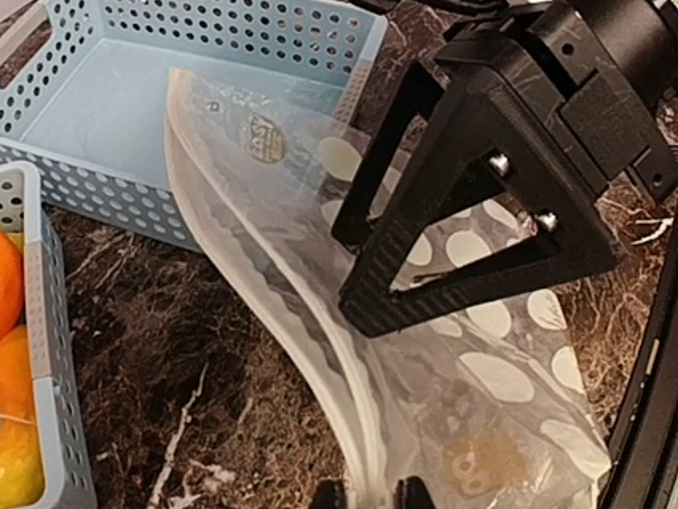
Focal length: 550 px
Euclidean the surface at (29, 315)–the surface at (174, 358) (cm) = 10.4
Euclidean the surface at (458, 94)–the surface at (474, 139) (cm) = 1.1
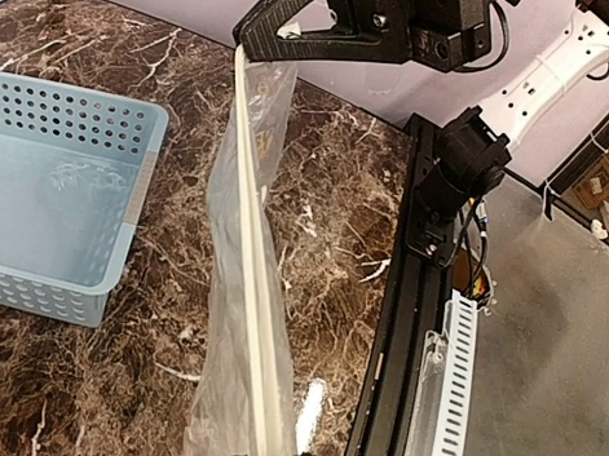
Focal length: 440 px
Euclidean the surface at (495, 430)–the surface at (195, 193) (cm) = 41.4
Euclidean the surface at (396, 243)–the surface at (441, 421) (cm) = 21.4
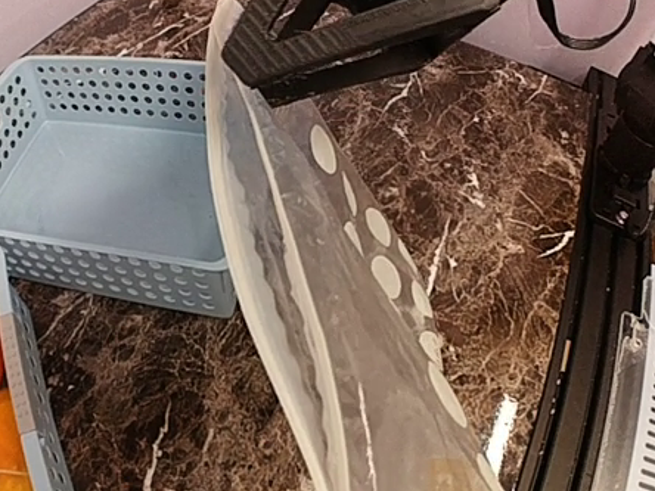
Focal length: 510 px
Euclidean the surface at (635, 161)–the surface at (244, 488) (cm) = 47.1
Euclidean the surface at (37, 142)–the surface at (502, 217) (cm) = 47.1
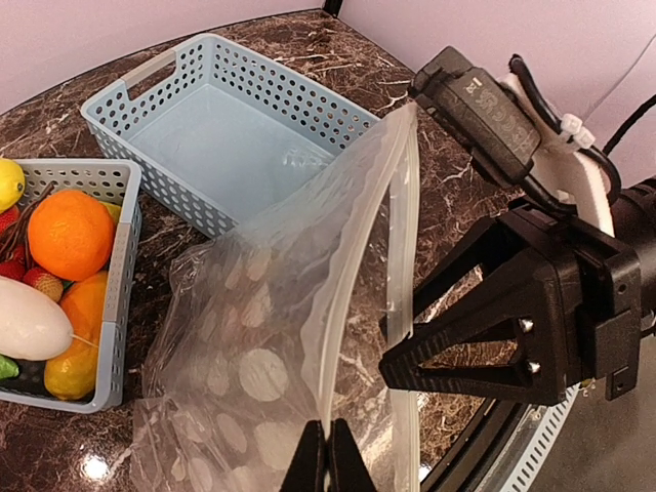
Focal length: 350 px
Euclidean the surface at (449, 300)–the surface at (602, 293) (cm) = 30.0
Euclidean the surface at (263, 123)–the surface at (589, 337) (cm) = 43.0
